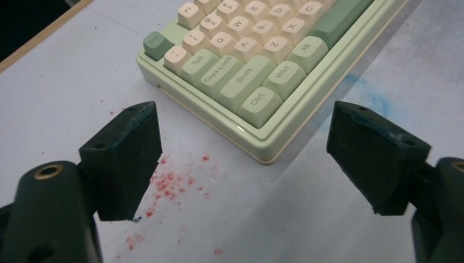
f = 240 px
Test: the Ctrl key at pixel (263, 102) width greater than 1 cm? Reply YES or NO.
YES
From where this photo was taken, how far away is the Ctrl key at pixel (263, 102)? Round it.
13 cm
please estimate depth for the keyboard at pixel (248, 60)
Round it.
16 cm
